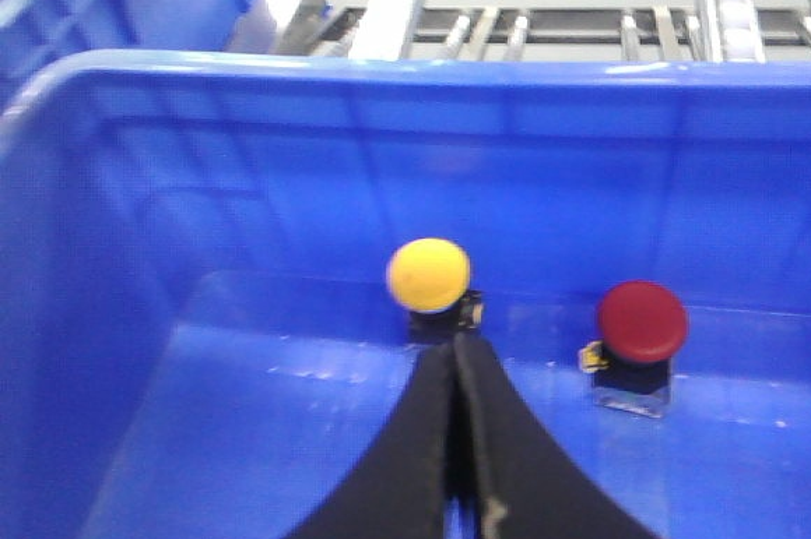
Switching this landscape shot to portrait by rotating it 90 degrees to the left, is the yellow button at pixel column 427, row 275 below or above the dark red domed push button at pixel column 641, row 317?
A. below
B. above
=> A. below
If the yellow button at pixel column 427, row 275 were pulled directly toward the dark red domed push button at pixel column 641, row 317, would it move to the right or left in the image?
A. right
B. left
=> A. right
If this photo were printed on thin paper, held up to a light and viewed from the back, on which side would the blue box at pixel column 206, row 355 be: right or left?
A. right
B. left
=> A. right
